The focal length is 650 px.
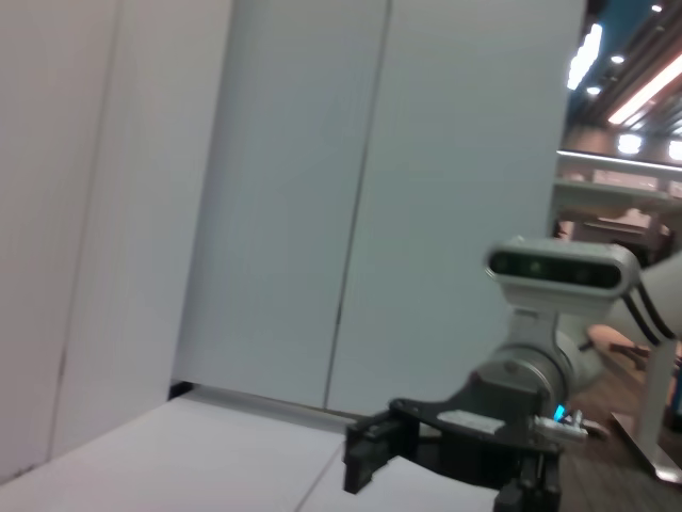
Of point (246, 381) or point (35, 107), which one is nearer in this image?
point (35, 107)

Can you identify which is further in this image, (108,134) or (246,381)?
(246,381)

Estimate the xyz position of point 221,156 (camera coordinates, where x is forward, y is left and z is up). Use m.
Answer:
(1.118, 0.194, 0.177)

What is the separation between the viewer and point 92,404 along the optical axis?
89.9 centimetres

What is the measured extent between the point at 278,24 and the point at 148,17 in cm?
26.9

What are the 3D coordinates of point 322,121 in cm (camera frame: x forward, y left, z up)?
(105.7, 1.9, 22.4)

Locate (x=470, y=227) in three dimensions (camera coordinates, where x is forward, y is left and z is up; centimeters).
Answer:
(100.4, -21.1, 4.8)

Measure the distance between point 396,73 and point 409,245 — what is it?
27.2cm

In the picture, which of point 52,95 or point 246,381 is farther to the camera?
point 246,381

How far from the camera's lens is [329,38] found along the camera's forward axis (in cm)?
104.4

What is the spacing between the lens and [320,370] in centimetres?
109.7

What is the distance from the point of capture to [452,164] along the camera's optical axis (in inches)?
39.60

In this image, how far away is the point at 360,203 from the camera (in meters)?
1.05

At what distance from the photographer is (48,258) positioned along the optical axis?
0.77 m

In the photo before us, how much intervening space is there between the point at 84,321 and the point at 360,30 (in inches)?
23.68

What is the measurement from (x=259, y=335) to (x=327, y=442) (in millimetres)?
224

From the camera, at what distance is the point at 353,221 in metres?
1.06

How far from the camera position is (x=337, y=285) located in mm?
1073

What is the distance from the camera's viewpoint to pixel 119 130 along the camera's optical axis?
0.84 metres

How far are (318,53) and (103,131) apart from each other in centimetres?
39.3

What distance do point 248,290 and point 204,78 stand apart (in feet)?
1.17
